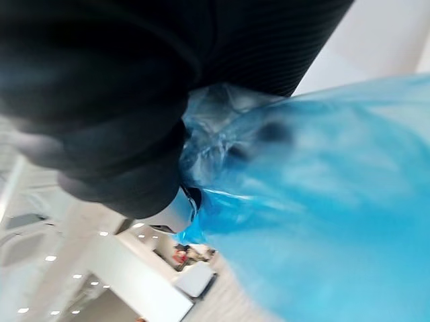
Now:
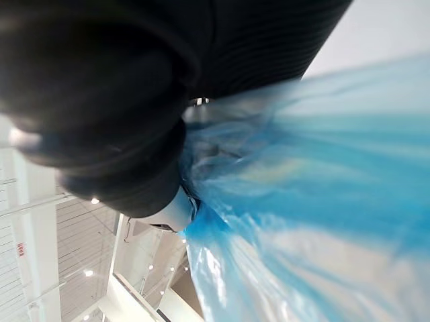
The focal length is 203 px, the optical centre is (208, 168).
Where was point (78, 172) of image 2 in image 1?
on the gripper
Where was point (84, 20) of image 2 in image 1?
on the gripper
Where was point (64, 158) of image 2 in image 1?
on the gripper
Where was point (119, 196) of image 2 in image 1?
on the gripper
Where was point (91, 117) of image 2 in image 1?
on the gripper
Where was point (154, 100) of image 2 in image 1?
on the gripper
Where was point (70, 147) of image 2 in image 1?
on the gripper
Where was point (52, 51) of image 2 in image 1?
on the gripper
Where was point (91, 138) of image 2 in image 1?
on the gripper
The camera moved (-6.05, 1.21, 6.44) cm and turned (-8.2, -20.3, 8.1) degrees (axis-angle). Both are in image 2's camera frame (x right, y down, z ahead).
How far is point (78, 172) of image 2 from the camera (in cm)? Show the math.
Match in image 1: it moves with the camera, so can't triangulate
Estimated depth ≈ 7.4 cm
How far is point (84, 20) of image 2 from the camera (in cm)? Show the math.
Match in image 1: it moves with the camera, so can't triangulate
Estimated depth ≈ 5.3 cm
